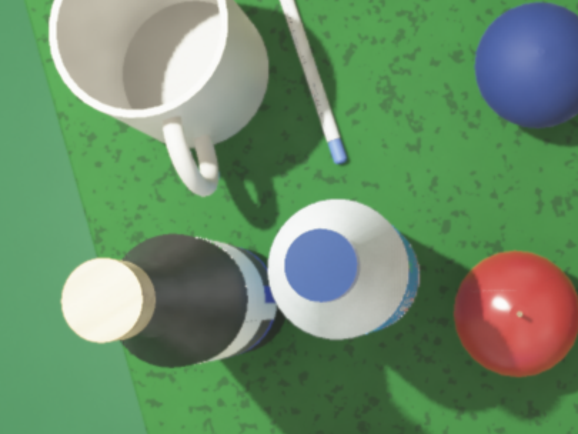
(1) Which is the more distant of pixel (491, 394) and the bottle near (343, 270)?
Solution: pixel (491, 394)
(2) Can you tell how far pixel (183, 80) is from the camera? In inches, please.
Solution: 25.1
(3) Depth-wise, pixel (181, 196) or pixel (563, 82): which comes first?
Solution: pixel (563, 82)
